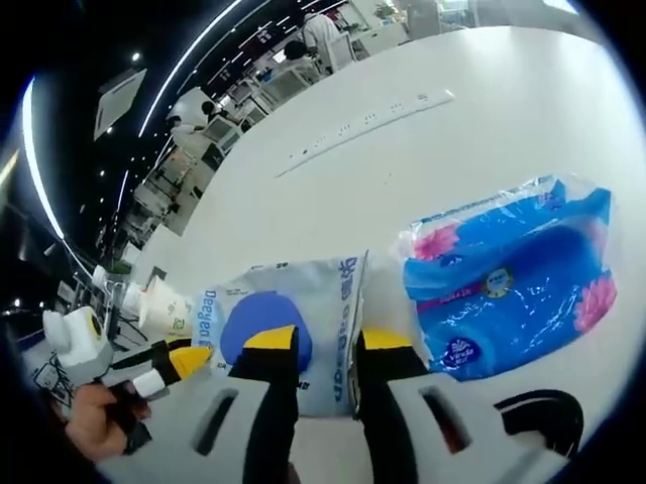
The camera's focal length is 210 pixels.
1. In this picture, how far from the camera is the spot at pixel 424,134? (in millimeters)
The camera is 193 millimeters from the spot at pixel 424,134.
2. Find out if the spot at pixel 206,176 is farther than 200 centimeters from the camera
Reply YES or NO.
YES
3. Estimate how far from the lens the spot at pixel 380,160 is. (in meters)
0.210 meters, roughly.
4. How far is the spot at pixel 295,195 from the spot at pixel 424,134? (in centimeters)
They're about 17.3 centimeters apart.
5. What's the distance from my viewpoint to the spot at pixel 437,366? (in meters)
About 0.083 meters from the camera.
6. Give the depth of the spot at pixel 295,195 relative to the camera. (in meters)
Close to 0.269 meters.
